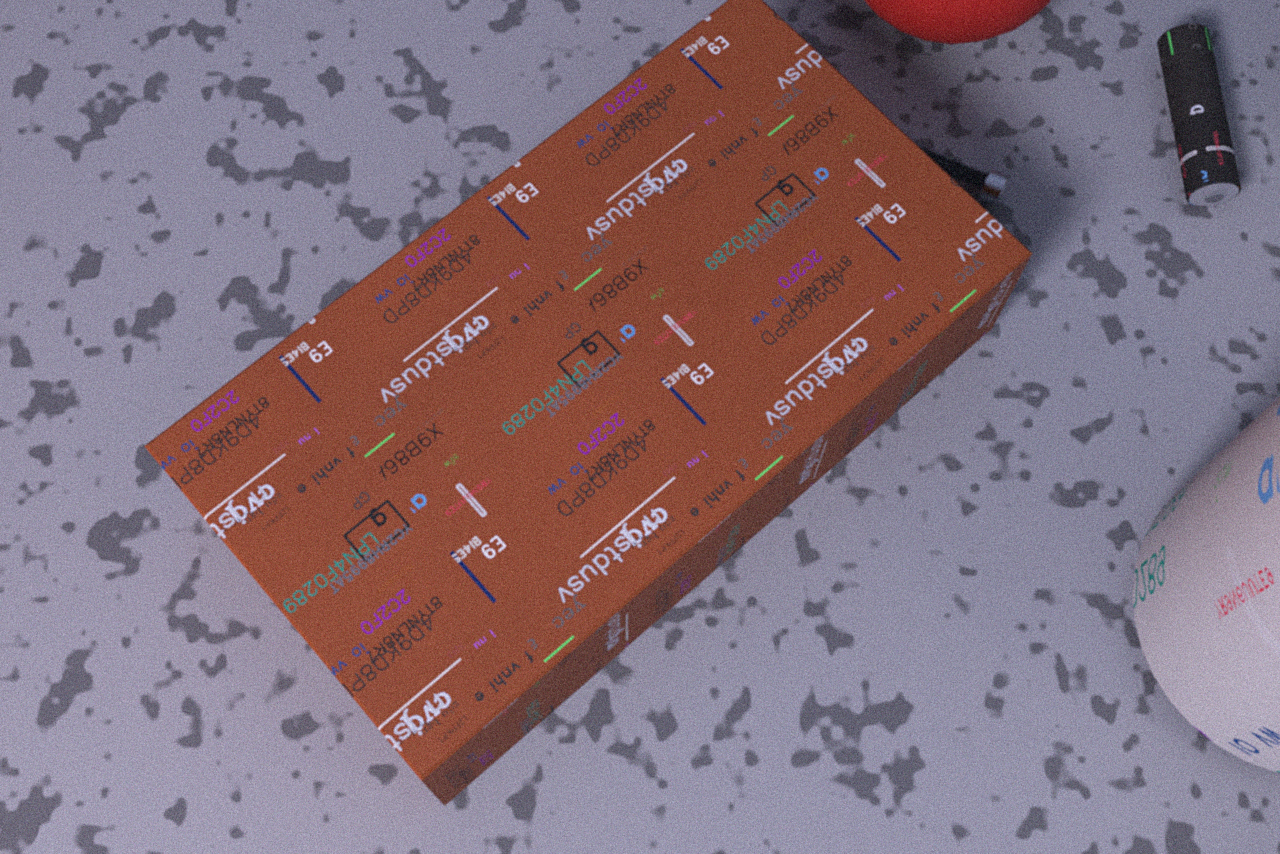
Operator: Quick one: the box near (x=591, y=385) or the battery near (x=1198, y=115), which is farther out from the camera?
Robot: The battery, I'd say.
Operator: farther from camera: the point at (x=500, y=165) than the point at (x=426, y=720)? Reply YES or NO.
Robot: YES.
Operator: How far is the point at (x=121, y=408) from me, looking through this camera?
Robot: The point at (x=121, y=408) sits about 420 mm away.
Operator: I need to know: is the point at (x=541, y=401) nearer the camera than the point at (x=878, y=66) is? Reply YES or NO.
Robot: YES.
